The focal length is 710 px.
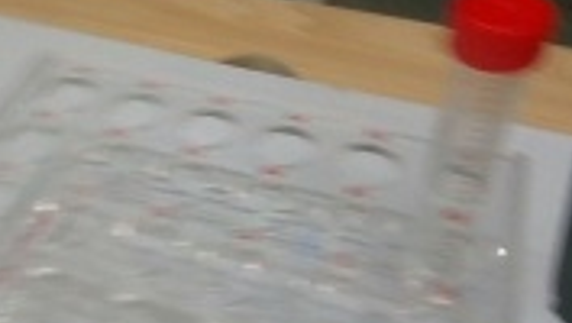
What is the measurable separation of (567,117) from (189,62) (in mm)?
186

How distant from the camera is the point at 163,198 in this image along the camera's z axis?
191 mm

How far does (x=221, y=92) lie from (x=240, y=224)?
0.157 meters

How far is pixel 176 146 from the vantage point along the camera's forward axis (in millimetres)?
204

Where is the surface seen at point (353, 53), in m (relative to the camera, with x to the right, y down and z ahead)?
(0.036, -0.060, 0.392)

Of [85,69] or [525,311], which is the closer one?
[85,69]

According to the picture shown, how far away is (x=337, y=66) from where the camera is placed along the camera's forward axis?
1.256 feet

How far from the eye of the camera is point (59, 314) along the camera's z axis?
0.234 meters

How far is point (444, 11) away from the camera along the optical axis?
1523 mm

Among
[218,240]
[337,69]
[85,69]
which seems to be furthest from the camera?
[337,69]

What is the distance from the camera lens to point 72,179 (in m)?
0.194

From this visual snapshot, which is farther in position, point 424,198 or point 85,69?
point 85,69

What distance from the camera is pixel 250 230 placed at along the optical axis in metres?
0.183

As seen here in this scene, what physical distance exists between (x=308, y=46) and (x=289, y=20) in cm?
2.8

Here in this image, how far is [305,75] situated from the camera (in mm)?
375

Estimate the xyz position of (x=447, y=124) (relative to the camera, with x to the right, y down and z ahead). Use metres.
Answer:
(0.038, -0.009, 0.176)

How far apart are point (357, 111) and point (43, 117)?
6.24 inches

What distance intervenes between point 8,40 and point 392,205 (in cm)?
24.9

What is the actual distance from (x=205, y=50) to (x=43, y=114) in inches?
7.32

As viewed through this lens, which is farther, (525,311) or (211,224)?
(525,311)

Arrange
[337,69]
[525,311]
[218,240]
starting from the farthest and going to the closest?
[337,69] > [525,311] > [218,240]

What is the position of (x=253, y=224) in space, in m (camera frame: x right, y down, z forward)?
(-0.009, 0.016, 0.184)

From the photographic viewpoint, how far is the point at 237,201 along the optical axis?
0.189 metres
